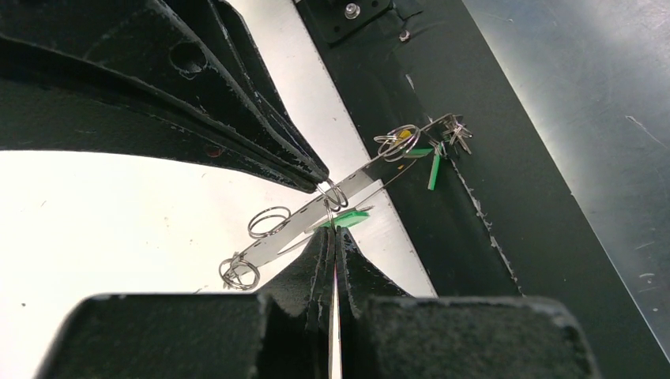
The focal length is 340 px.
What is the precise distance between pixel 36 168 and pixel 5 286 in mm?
173

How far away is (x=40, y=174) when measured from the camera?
456 mm

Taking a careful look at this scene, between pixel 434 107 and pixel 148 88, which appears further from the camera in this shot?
pixel 434 107

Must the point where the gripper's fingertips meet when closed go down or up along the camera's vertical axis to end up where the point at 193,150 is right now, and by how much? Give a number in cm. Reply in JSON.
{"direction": "up", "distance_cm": 3.2}

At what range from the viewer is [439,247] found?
0.293m

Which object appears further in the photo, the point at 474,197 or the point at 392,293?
the point at 474,197

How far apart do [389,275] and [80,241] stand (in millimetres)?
394

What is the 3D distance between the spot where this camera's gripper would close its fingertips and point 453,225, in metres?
0.171

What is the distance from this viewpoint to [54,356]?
0.030 metres

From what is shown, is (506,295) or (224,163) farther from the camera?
(506,295)

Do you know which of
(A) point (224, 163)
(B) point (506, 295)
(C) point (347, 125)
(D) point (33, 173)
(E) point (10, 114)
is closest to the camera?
(E) point (10, 114)

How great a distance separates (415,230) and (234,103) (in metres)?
0.227

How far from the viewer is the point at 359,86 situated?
0.318m

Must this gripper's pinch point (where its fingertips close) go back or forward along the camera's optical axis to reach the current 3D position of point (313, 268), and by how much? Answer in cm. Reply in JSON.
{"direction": "back", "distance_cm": 5.4}

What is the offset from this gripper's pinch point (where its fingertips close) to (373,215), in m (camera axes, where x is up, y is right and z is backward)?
(-0.004, 0.031, -0.161)

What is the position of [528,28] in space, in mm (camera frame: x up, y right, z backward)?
(133, 154, -275)

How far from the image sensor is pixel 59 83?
0.255 ft

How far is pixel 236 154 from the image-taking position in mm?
118

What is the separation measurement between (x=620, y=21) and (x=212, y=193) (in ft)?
1.276

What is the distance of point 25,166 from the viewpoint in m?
0.466

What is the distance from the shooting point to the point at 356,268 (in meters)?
0.096

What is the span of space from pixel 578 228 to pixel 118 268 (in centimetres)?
47.7

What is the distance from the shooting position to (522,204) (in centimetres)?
27.3

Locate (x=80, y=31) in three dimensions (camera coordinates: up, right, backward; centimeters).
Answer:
(3.4, -5.5, -7.1)

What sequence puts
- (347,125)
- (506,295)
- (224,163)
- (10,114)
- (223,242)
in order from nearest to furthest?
(10,114), (224,163), (506,295), (347,125), (223,242)

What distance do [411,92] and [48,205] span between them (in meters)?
0.485

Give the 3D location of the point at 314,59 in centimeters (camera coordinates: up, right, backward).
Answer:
(12.8, -2.5, -33.3)
